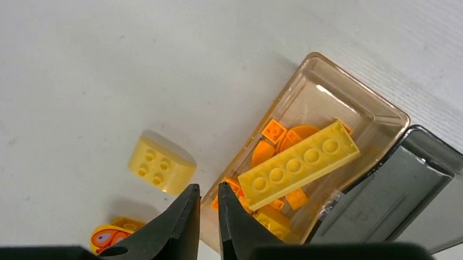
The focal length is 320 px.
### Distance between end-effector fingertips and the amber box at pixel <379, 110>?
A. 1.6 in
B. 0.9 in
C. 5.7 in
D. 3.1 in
C

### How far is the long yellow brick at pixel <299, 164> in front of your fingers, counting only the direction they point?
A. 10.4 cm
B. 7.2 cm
B

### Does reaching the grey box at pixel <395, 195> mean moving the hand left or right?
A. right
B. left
A

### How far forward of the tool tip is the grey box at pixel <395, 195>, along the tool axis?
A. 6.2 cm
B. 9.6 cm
A

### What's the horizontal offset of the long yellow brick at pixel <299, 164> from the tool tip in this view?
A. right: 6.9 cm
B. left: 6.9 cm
A

